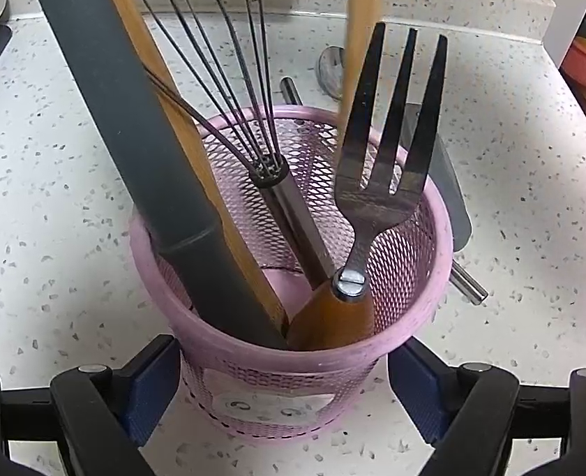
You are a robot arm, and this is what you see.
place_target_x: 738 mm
(1) I'd like the distance from the camera to the grey-handled utensil at <120, 119>. I need it in cm.
Solution: The grey-handled utensil at <120, 119> appears at a camera distance of 10.7 cm.
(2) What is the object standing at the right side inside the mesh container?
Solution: It is a three-pronged metal fork with a brown handle.
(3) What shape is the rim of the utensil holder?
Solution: Round, like a ring
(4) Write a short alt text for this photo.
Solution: A robot gripper's view of kitchen utensils standing in a pink mesh holder on a speckled countertop.
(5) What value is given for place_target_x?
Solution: 738 mm
